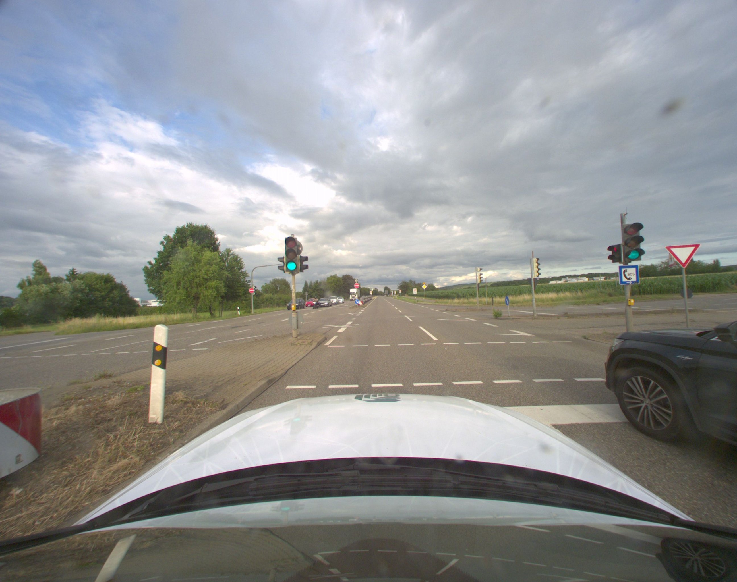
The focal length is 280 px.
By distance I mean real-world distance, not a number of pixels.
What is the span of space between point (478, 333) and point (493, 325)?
315cm

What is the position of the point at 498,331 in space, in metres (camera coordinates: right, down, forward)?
(5.03, 1.66, 11.09)

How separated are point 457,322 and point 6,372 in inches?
621

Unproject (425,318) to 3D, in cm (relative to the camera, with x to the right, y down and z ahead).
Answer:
(327, 181, 1728)

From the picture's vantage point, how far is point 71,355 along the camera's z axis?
9431 millimetres

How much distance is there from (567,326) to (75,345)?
22.2m

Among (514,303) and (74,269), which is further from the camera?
(74,269)

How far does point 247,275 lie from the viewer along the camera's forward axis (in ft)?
128

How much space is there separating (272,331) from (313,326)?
6.64ft

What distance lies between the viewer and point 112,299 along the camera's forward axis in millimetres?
79234

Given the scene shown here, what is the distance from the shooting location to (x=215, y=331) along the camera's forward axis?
1496cm

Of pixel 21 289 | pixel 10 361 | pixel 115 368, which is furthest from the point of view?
pixel 21 289

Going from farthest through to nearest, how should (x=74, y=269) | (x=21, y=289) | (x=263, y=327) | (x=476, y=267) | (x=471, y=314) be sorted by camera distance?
(x=74, y=269) > (x=21, y=289) > (x=476, y=267) > (x=471, y=314) > (x=263, y=327)

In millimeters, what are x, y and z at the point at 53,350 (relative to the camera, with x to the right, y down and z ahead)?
(-13385, 2507, 11526)

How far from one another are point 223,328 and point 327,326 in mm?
6970

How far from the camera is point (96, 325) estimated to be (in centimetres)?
2194

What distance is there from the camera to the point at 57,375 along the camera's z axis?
6301 millimetres

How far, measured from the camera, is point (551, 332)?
35.1ft

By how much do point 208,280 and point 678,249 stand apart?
36452 mm

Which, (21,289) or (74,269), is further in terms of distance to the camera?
(74,269)

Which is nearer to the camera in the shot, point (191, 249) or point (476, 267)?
point (476, 267)

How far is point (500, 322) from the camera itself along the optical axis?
1429 cm

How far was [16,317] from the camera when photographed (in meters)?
59.1
